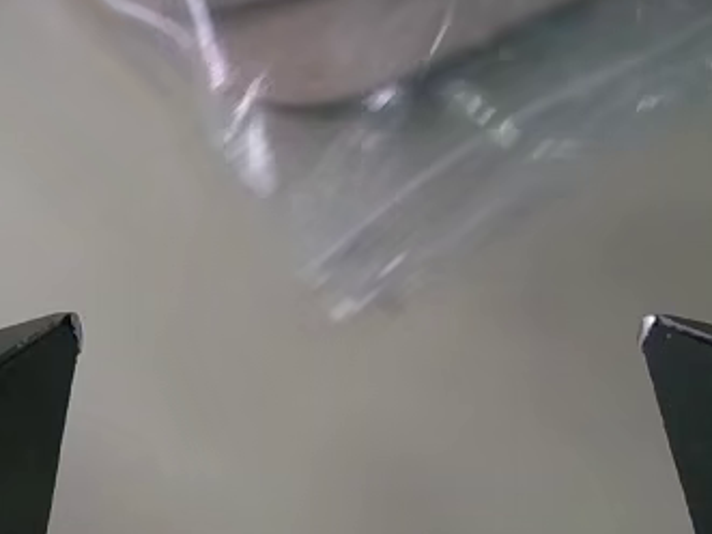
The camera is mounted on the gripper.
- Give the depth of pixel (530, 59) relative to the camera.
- 0.261 meters
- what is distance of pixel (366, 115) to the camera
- 0.241 meters
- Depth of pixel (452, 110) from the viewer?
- 0.247 meters
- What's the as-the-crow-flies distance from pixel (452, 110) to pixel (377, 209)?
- 0.043 meters
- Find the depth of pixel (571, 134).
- 0.247 meters
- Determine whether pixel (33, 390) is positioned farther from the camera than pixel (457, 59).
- no
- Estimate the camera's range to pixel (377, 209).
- 0.225 meters
